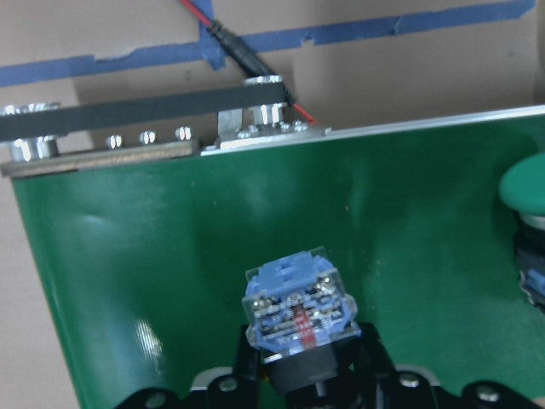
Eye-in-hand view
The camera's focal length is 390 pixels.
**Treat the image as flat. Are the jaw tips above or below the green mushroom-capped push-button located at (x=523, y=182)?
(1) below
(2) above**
1

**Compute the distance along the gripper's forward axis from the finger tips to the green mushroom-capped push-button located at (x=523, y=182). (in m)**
0.014m

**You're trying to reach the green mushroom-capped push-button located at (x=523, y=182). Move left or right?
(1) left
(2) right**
2

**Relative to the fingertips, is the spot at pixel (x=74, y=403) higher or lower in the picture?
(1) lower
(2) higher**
1

